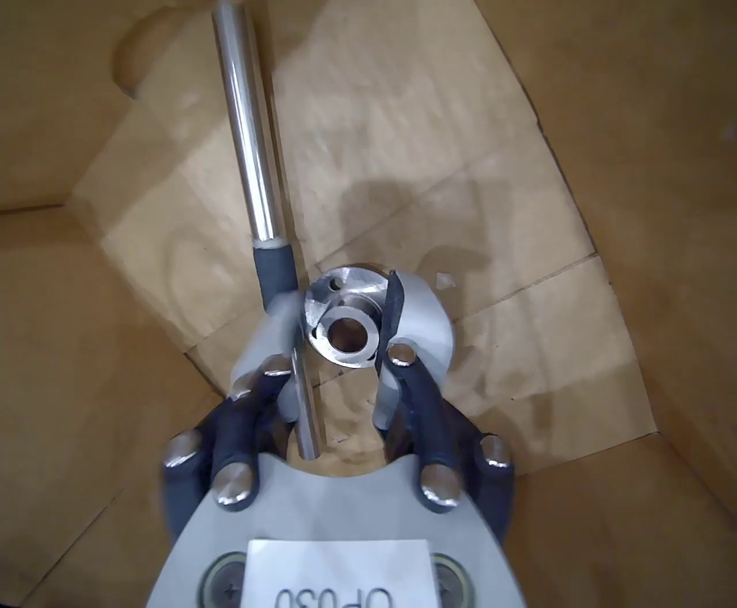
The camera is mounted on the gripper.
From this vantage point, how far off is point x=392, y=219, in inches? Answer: I'd say 15.4 inches.
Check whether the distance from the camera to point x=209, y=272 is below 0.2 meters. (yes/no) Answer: no
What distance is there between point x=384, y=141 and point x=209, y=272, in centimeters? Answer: I get 35.3 centimeters.
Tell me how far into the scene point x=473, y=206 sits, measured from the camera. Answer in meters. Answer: 0.367 meters.
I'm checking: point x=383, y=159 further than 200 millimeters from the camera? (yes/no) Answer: yes
